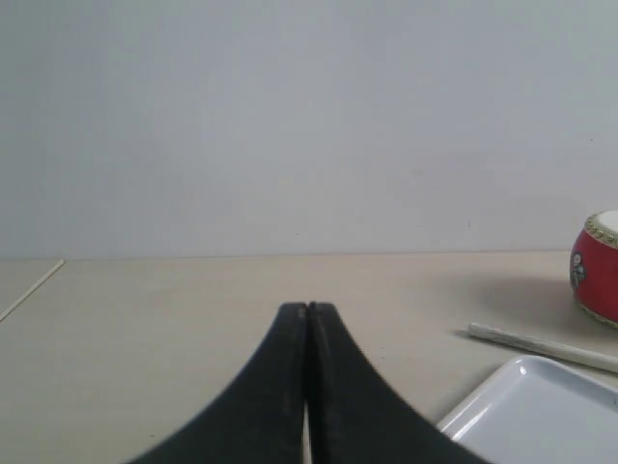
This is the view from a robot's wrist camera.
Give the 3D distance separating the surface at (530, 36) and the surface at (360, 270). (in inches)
It's about 14.6 in.
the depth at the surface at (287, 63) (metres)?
The surface at (287, 63) sits about 0.617 m away.
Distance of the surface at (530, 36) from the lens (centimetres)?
Depth: 60.4 cm.
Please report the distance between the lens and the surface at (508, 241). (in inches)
The camera is 28.1 in from the surface at (508, 241).
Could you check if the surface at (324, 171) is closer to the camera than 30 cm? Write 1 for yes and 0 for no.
0
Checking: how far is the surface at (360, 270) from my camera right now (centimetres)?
66.9 cm or so.
